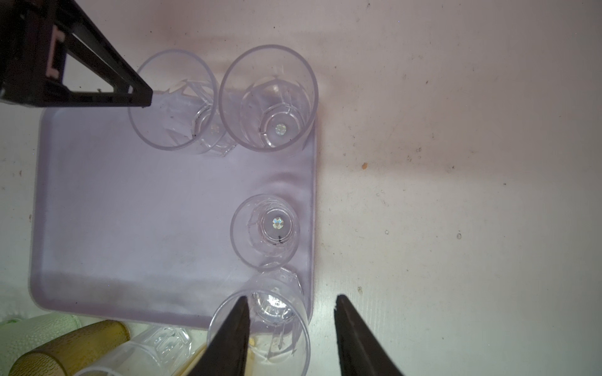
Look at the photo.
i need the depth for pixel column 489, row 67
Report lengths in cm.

~23.9 cm.

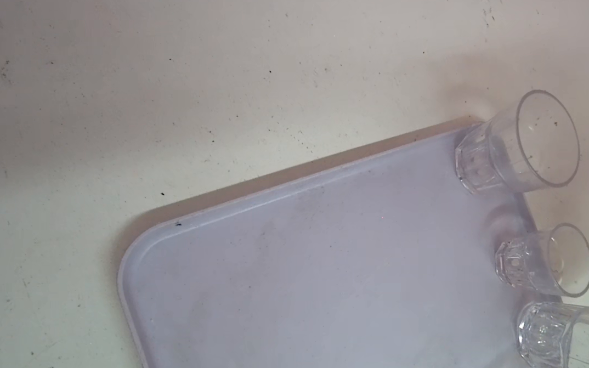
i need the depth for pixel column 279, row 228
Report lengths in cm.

~29.5 cm.

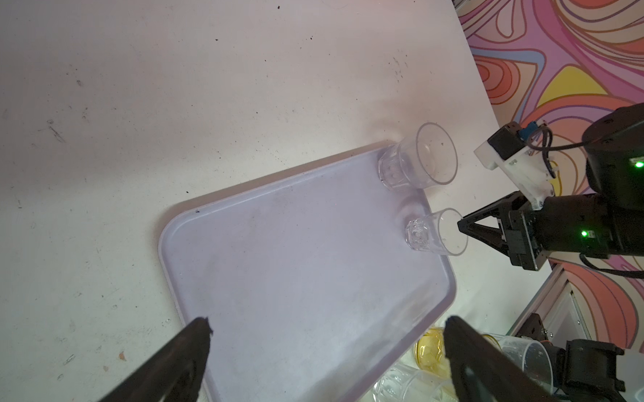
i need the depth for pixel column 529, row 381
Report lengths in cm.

~6.3 cm.

